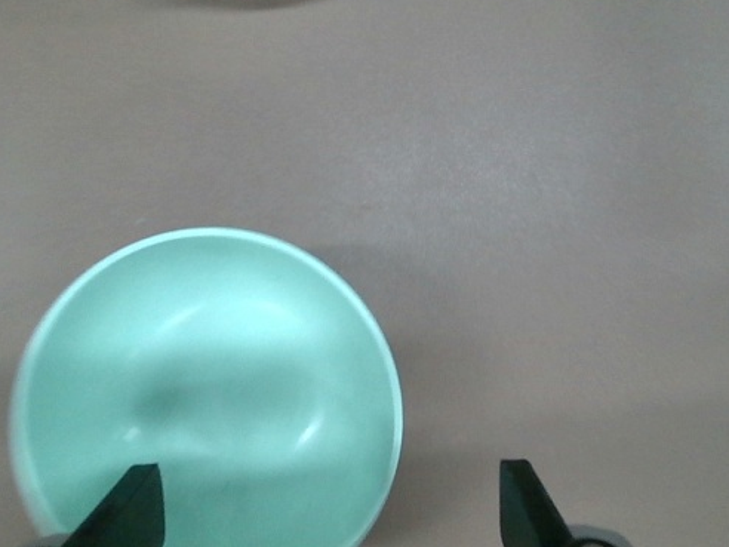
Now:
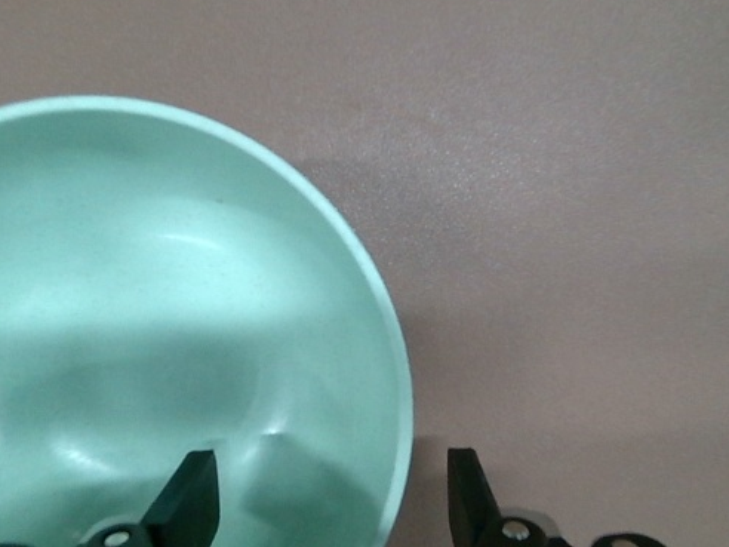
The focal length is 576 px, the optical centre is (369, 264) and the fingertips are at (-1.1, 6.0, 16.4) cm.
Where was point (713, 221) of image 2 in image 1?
[621, 282]
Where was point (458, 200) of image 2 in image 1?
[439, 270]
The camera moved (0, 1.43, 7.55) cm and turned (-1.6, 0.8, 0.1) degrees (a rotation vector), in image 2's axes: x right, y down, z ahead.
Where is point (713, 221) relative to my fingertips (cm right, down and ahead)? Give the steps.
Same point in image 1: (621, 282)
Lens distortion: small
Without the rotation = (621, 282) rotated by (1.6, -0.8, -0.1) degrees = (611, 265)
Shift in x = 611 − 713 = -102 px
Pixels from centre = 611 − 369 = 242 px
Depth = (focal length × move right − pixels from centre × move ahead) ÷ shift = (576 × 0 − 242 × 7.55) ÷ (-102) = (0 − 1827.1) ÷ (-102) = -1827.1 ÷ (-102) = 17.9 cm
Right of the camera = (x − centre x) × depth ÷ focal length = (713 − 369) × 17.9 ÷ 576 = 10.7 cm
Down from the camera = (y − centre y) × depth ÷ focal length = (221 − 264) × 17.9 ÷ 576 = -1.3 cm
From the fingertips = (right, down, depth) − fingertips = (10.7, -1.3, 17.9) − (-1.1, 6.0, 16.4) = (11.8, -7.3, 1.5) cm
Would the fingertips close on that exact spot? no
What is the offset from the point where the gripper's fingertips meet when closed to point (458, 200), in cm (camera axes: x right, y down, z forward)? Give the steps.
Same point in image 1: (439, 270)
Lens distortion: small
Without the rotation = (439, 270) rotated by (1.6, -0.8, -0.1) degrees = (431, 254)
Shift in y = 254 − 200 = 54 px
Pixels from centre = 254 − 264 = -10 px
Depth = (focal length × move down − pixels from centre × move ahead) ÷ shift = (576 × 1.43 − (-10) × 7.55) ÷ 54 = (823.68 − (-75.5)) ÷ 54 = 899.18 ÷ 54 = 16.7 cm
Right of the camera = (x − centre x) × depth ÷ focal length = (458 − 369) × 16.7 ÷ 576 = 2.6 cm
Down from the camera = (y − centre y) × depth ÷ focal length = (200 − 264) × 16.7 ÷ 576 = -1.9 cm
From the fingertips = (right, down, depth) − fingertips = (2.6, -1.9, 16.7) − (-1.1, 6.0, 16.4) = (3.7, -7.9, 0.3) cm
Would the fingertips close on that exact spot? no
